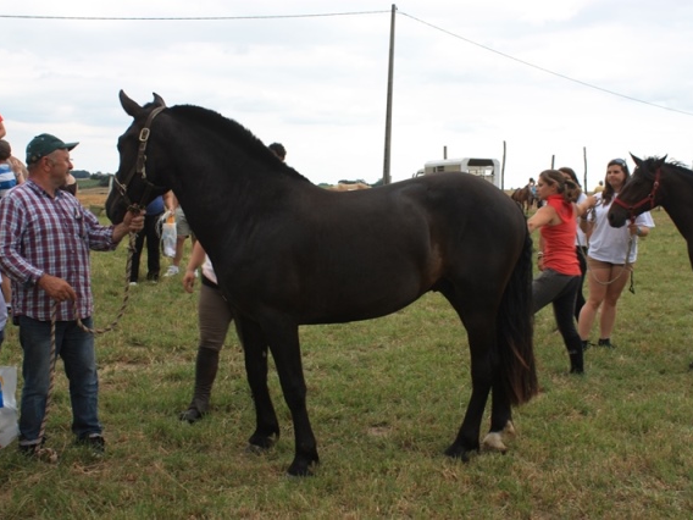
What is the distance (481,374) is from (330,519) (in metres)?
1.50

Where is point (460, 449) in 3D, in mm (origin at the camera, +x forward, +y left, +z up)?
(4320, -744, -1238)

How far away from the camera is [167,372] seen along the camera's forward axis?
6.09 meters

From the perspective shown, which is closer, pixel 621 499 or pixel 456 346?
pixel 621 499

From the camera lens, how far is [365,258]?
4.06 metres

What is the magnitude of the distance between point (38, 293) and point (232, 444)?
162 centimetres

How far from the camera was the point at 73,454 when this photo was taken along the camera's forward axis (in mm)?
4177

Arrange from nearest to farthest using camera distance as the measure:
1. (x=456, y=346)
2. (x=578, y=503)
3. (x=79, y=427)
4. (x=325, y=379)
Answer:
(x=578, y=503) < (x=79, y=427) < (x=325, y=379) < (x=456, y=346)

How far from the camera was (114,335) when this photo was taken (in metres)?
7.24

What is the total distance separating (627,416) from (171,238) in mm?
8493

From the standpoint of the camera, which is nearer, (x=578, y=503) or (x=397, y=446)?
(x=578, y=503)

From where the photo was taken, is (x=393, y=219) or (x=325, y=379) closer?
(x=393, y=219)

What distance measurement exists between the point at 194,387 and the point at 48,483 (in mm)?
1661

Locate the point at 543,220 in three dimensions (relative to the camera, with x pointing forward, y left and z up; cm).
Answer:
(580, -173, 35)

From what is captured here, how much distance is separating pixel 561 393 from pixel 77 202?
4007 mm

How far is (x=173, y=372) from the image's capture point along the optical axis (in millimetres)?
6082

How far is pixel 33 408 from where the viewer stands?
13.4ft

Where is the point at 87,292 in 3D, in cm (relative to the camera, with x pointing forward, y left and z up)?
(411, 159, -20)

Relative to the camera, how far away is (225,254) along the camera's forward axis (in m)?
4.02

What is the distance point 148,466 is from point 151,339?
3.10 meters

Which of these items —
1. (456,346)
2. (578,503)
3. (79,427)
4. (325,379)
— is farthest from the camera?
(456,346)

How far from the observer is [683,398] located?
5.45m

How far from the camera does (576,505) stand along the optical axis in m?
3.57
